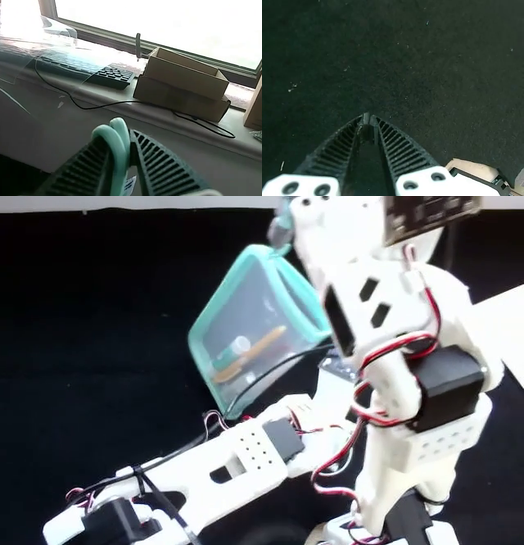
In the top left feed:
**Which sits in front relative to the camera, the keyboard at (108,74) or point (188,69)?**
point (188,69)

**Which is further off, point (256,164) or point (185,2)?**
point (185,2)

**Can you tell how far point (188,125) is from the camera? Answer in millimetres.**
433

